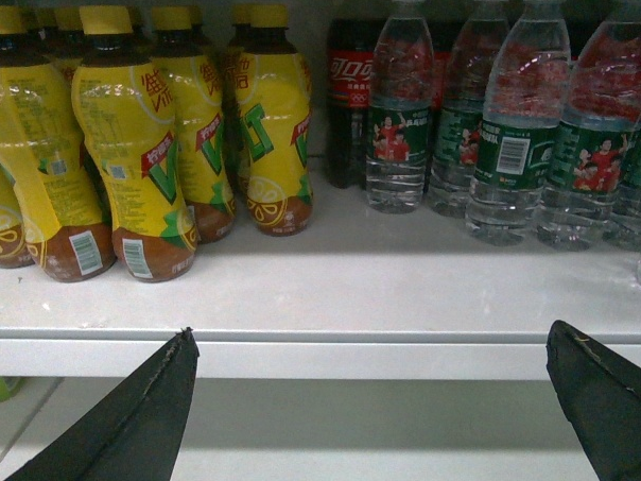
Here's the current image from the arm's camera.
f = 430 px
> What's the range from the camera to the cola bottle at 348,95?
0.476 meters
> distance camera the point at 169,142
0.323 meters
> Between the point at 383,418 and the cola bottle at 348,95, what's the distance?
0.398 meters
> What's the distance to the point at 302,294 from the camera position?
0.351 meters
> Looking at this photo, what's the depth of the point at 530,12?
0.336 meters
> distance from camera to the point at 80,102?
0.290 meters
